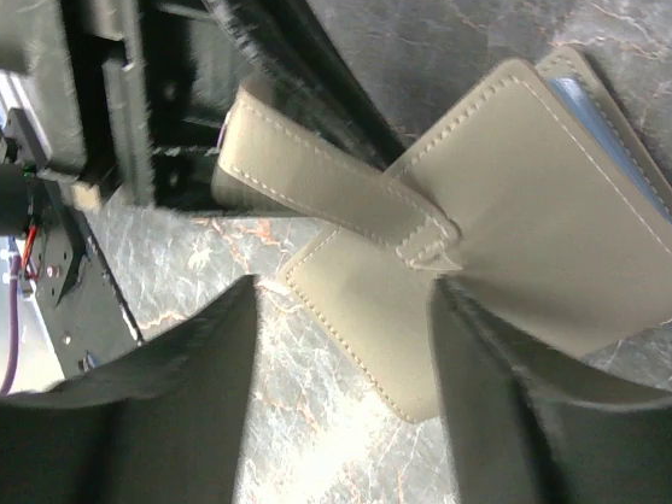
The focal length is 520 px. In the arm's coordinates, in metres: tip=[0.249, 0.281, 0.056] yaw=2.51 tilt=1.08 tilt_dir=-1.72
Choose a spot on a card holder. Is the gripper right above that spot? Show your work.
Card holder: at (525, 200)
Going straight down, the gripper lands at: (365, 282)
Offset right in the image ≈ 0.048 m
Offset up in the image ≈ 0.023 m
Image right, in the arm's axes = (cos(yaw), sin(yaw)) = (cos(2.51), sin(2.51)) = (-0.807, 0.590)
Image up, in the arm's axes = (-sin(yaw), cos(yaw)) = (-0.590, -0.807)
Move = offset right × image right + offset up × image up = 0.048 × (-0.807, 0.590) + 0.023 × (-0.590, -0.807) = (-0.052, 0.010) m
New position = tip + move = (0.249, 0.281) + (-0.052, 0.010) = (0.197, 0.291) m
Distance to move = √((-0.052)² + 0.010²) = 0.053 m
Lined up (within 0.02 m)? 0.053 ≥ 0.02, so no
